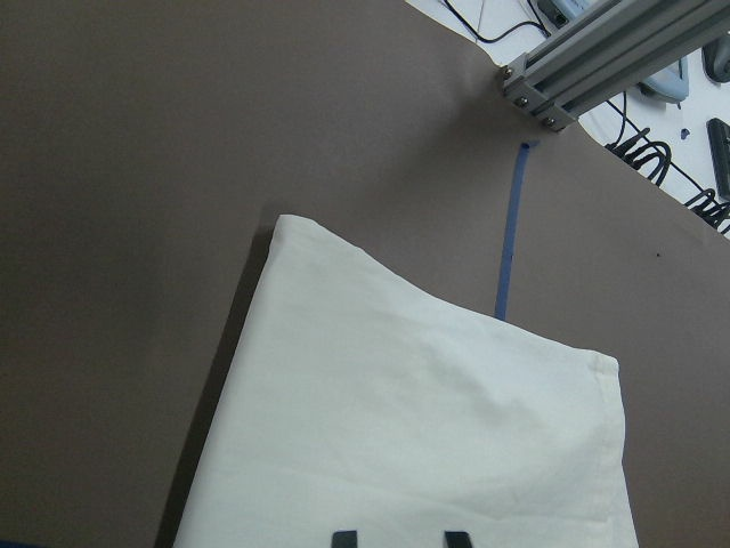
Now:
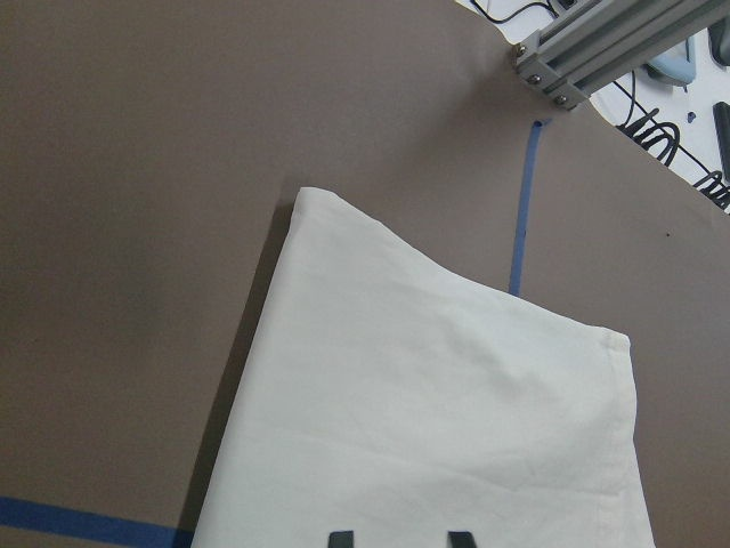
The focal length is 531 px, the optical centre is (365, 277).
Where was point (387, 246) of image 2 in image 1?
[369, 271]
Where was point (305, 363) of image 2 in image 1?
[282, 393]
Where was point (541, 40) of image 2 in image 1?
[528, 63]
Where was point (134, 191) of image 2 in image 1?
[108, 220]
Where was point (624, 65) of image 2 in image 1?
[613, 86]
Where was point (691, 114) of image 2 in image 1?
[685, 131]
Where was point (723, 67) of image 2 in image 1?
[717, 84]
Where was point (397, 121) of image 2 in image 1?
[381, 145]
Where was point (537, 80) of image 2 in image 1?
[524, 102]
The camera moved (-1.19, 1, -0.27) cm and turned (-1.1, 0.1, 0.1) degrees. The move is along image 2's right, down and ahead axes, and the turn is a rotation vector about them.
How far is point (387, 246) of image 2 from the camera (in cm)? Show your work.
In image 1: (369, 271)
Lens distortion: small
Without the rotation = (369, 271) rotated by (1.1, -0.1, -0.1) degrees = (368, 261)
Parallax in x = 368 - 387 = -19 px
Pixels from centre = 368 - 365 = 3 px
Depth = (focal length · move right - pixels from centre · move ahead) / parallax = (531 · (-1.19) - 3 · (-0.27)) / (-19) = (-631.89 - (-0.81)) / (-19) = -631.08 / (-19) = 33.2 cm
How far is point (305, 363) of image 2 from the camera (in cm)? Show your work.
In image 1: (282, 393)
Lens distortion: small
Without the rotation = (282, 393) rotated by (1.1, -0.1, -0.1) degrees = (282, 383)
Parallax in x = 282 - 305 = -23 px
Pixels from centre = 282 - 365 = -83 px
Depth = (focal length · move right - pixels from centre · move ahead) / parallax = (531 · (-1.19) - (-83) · (-0.27)) / (-23) = (-631.89 - 22.41) / (-23) = -654.3 / (-23) = 28.4 cm
